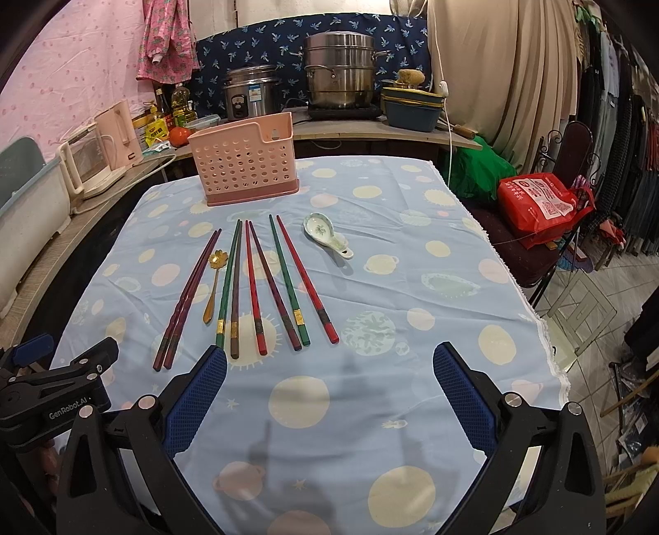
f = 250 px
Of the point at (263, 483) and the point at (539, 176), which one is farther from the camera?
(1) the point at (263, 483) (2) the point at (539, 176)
(2) the point at (539, 176)
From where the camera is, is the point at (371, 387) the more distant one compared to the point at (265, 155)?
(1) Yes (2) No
(2) No
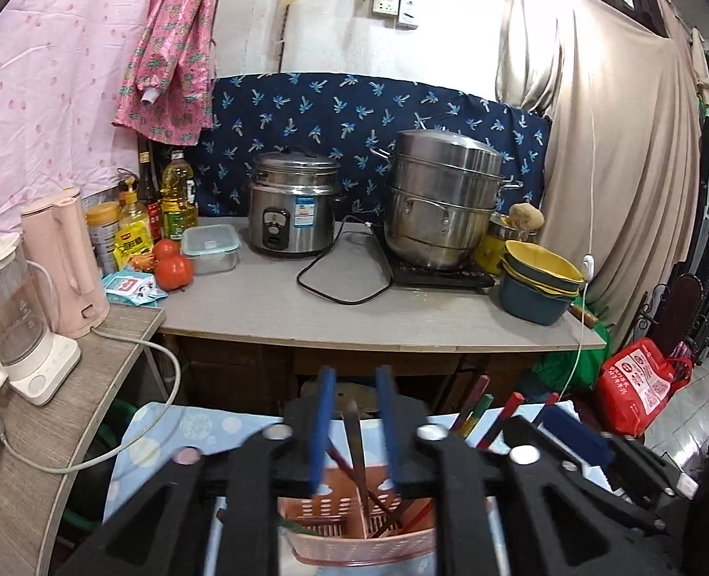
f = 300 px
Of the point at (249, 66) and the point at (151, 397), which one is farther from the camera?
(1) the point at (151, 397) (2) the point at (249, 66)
(2) the point at (249, 66)
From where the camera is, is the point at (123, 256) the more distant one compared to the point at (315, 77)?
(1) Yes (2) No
(2) No
